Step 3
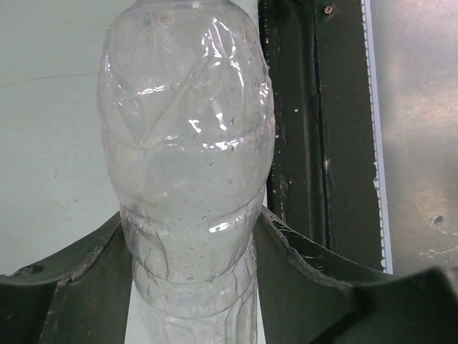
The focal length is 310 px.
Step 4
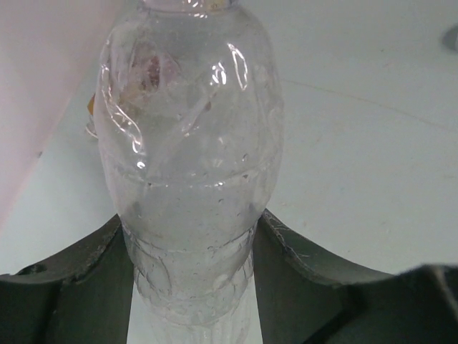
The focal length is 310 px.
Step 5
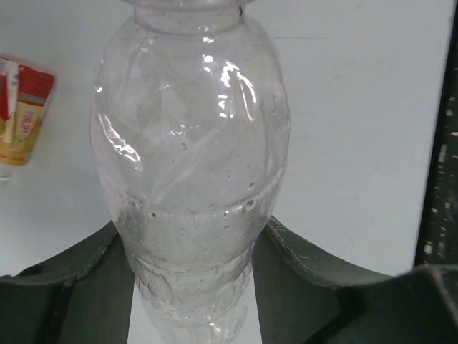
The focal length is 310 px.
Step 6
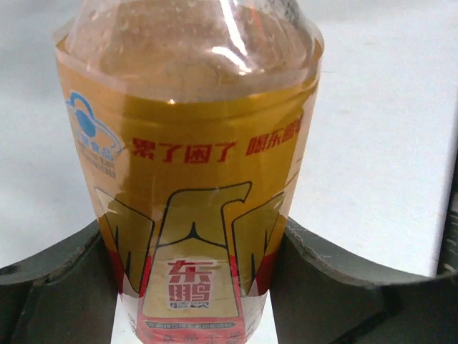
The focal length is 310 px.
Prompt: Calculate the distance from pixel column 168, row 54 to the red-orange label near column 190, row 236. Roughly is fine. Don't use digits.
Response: five centimetres

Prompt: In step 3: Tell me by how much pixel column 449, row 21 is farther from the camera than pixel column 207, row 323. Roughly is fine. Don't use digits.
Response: twenty-eight centimetres

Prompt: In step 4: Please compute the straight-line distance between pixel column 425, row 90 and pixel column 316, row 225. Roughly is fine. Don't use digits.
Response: sixteen centimetres

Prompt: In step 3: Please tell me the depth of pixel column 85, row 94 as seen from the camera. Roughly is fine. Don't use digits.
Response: thirty-five centimetres

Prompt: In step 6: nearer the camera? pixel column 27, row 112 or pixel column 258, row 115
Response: pixel column 258, row 115

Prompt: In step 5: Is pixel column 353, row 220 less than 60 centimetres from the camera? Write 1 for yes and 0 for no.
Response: 1

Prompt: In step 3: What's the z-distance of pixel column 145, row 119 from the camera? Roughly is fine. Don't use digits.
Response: eight centimetres

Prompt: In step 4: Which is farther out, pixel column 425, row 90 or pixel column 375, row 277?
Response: pixel column 425, row 90

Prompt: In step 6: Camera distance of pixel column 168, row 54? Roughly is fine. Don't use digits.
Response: six centimetres

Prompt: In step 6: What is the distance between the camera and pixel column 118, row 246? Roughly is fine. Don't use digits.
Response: nine centimetres

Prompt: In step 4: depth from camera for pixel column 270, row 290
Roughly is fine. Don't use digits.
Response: ten centimetres

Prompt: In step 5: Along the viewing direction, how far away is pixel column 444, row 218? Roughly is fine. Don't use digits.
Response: twenty-six centimetres

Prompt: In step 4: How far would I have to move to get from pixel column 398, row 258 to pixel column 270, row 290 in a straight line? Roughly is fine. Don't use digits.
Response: twenty-one centimetres

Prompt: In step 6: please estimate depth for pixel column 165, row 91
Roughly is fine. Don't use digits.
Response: six centimetres

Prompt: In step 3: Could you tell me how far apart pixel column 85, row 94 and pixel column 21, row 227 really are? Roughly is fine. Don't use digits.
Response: seventeen centimetres

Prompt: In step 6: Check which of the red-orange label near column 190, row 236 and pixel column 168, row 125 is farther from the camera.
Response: the red-orange label near column 190, row 236

